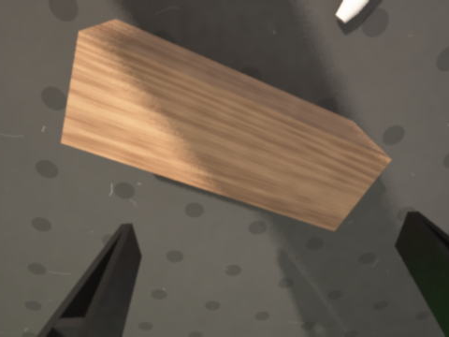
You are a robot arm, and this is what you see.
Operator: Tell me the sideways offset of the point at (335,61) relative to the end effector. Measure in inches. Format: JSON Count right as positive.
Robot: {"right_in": 2}
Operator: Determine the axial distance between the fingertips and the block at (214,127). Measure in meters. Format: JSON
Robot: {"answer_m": 0.06}
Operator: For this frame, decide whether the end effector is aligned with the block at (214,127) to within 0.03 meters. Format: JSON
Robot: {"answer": true}
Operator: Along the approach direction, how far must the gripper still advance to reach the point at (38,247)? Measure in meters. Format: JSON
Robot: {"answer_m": 0.10}
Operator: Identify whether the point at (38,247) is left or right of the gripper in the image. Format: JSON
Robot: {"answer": "left"}
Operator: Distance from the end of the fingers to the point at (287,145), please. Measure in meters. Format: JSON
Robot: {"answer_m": 0.06}
